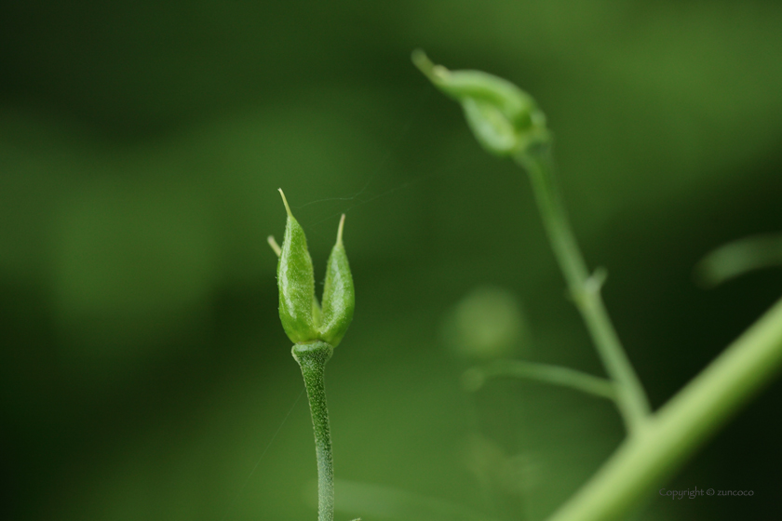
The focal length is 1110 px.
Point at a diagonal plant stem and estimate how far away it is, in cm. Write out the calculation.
Position in the image: (584, 287)
Opposite edges: (528, 147), (640, 429)
Size in pixels = sqrt((640 - 528)^2 + (429 - 147)^2) = 303 px
Physical size: about 2.6 cm
Distance from the camera = focal length * physical size / size in pixels = 1110 * 2.6 / 303 = 9.5 cm
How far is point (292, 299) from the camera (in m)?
0.070
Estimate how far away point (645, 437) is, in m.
0.096
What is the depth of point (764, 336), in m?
0.094
